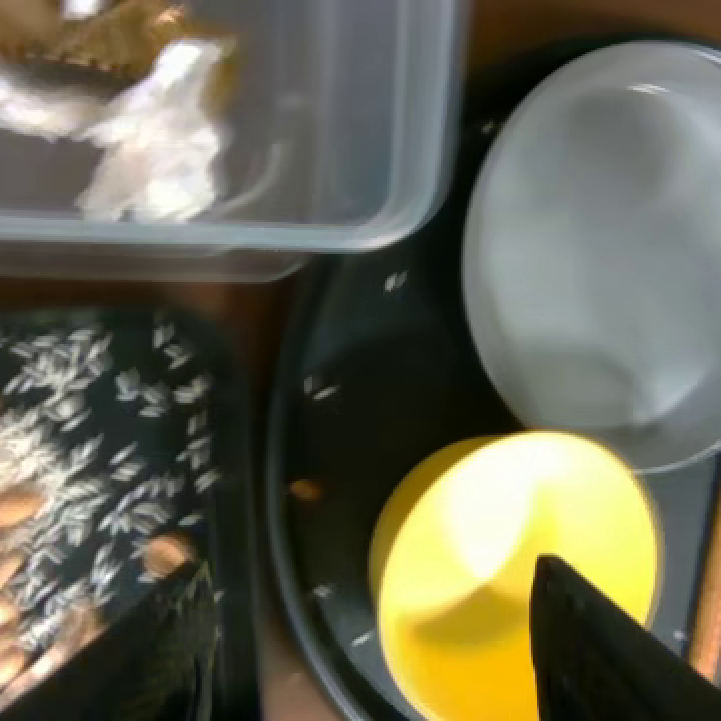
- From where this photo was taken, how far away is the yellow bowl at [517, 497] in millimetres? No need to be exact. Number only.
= 290
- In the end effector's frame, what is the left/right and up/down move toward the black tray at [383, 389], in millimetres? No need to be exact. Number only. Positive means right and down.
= (3, 57)
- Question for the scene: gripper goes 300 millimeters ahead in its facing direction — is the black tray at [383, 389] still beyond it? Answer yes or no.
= No.
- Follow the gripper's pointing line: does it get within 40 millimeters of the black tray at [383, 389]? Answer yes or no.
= No.
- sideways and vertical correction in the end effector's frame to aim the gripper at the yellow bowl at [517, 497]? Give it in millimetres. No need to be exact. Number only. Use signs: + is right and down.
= (63, 110)
